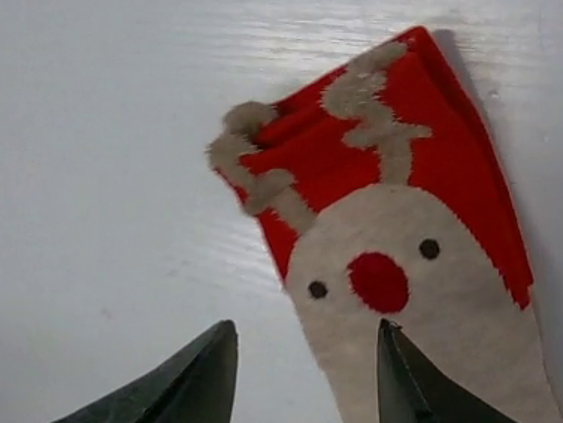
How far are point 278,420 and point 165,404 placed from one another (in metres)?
0.158

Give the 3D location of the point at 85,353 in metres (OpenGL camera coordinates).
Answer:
(-0.097, -0.071, -0.293)

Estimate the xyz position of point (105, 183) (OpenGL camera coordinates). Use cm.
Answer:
(-7.5, 1.2, -26.0)

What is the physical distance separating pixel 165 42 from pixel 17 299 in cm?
16.7

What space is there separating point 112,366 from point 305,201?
0.149 meters

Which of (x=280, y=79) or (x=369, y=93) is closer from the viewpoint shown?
(x=369, y=93)

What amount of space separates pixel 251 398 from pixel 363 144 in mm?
123

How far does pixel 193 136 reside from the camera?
22.9 cm

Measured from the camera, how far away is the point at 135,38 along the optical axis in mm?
234

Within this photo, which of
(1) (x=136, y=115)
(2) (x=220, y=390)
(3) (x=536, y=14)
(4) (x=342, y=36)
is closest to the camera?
(2) (x=220, y=390)

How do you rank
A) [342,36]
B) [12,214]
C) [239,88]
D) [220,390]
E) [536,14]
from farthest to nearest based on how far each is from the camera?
[12,214] → [239,88] → [342,36] → [536,14] → [220,390]

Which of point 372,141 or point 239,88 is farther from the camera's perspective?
point 239,88

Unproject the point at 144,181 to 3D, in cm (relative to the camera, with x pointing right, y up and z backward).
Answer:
(-5.6, 1.2, -24.7)

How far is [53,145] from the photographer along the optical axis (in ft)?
0.890

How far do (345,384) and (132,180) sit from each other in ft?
0.397

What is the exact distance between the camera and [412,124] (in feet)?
0.563

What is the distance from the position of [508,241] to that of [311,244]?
65 mm

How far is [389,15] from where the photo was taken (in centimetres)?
18.1

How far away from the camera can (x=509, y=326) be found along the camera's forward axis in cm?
17.3

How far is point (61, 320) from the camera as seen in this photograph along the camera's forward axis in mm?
296

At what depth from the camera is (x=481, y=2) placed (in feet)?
0.547

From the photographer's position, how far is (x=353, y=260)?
19.3cm

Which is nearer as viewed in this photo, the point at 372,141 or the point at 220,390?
the point at 220,390
